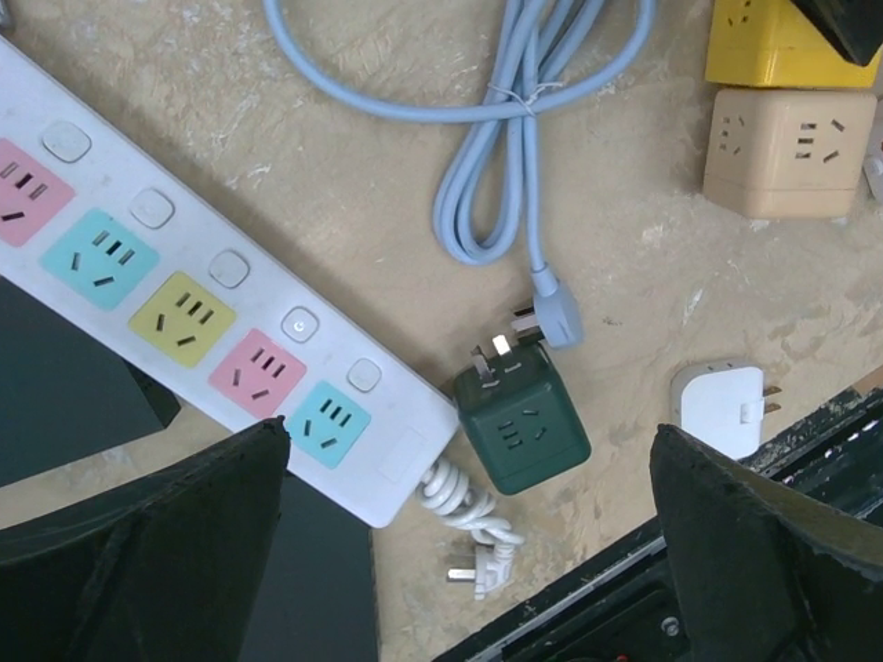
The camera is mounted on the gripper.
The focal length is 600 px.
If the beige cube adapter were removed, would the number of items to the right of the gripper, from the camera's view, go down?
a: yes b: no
a
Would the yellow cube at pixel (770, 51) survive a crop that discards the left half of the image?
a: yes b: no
a
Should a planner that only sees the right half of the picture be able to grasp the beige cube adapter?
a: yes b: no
a
